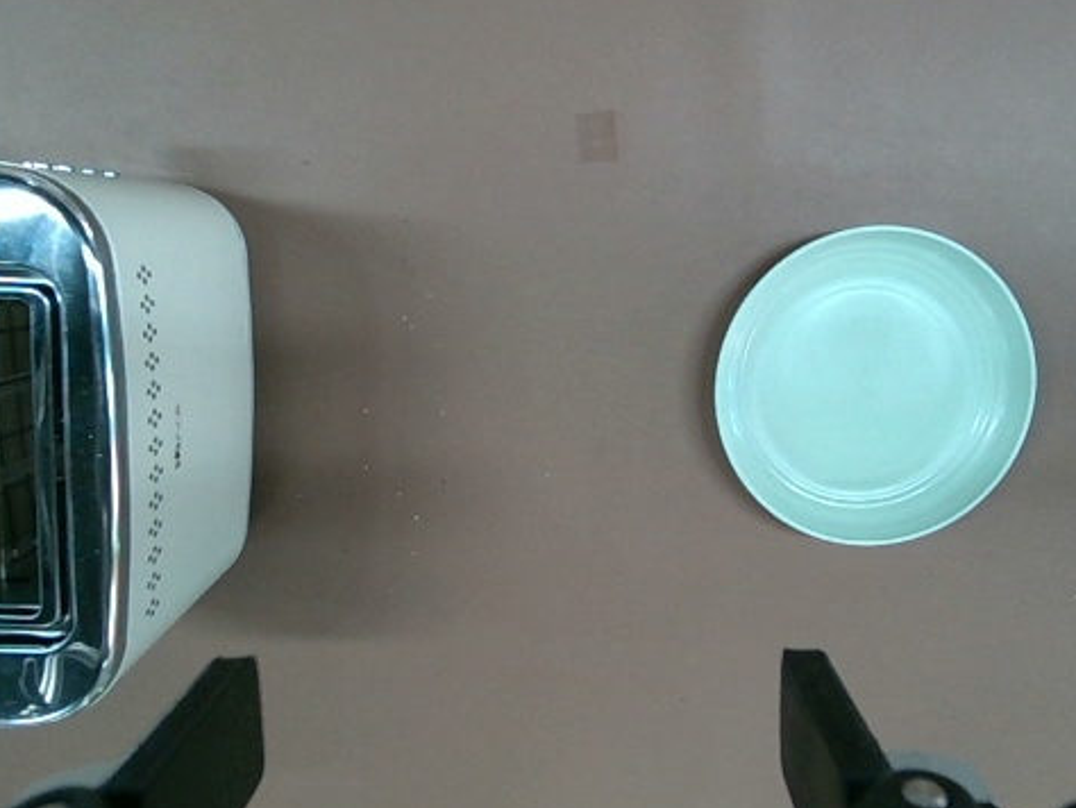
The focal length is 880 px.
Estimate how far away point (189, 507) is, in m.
0.442
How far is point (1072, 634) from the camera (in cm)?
58.7
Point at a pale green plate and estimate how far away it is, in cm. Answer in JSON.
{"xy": [875, 371], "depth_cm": 55.3}
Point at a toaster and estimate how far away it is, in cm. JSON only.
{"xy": [53, 314], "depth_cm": 36.0}
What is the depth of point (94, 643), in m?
0.385
